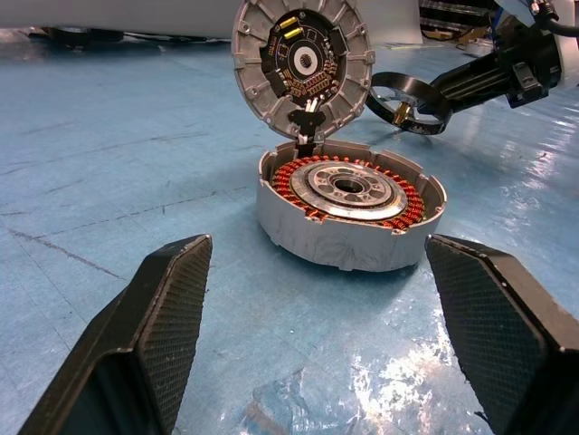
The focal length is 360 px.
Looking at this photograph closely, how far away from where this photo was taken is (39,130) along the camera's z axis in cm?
25.4

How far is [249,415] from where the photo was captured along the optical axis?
10.8cm

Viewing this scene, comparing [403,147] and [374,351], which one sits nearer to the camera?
[374,351]

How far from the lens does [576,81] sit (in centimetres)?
25.6

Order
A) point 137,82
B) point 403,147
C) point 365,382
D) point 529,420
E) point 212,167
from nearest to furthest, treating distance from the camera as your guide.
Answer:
point 529,420 < point 365,382 < point 212,167 < point 403,147 < point 137,82

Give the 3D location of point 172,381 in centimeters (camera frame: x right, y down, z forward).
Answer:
(-2.4, 3.3, 7.4)

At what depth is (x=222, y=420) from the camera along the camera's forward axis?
0.10 m

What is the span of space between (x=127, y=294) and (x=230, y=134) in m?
0.24

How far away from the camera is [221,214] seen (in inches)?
7.70

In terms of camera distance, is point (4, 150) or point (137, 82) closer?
point (4, 150)

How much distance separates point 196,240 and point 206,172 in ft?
0.47

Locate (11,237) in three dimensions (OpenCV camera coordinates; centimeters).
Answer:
(-12.6, 0.6, 15.9)

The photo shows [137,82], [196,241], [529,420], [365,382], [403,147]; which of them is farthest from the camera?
[137,82]

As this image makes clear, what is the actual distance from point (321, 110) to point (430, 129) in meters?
0.15

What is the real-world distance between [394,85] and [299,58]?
0.12 m

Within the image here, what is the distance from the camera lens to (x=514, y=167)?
0.30 metres

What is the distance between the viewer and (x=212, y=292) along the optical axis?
14.7cm

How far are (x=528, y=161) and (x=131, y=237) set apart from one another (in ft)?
1.10

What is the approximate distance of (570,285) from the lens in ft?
0.59

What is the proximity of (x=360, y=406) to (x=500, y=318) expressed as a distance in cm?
6.2

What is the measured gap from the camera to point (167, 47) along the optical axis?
55.5 cm

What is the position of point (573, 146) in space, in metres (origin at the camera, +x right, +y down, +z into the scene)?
(0.302, -0.082, 0.373)

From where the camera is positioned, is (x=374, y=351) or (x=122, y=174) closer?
(x=374, y=351)
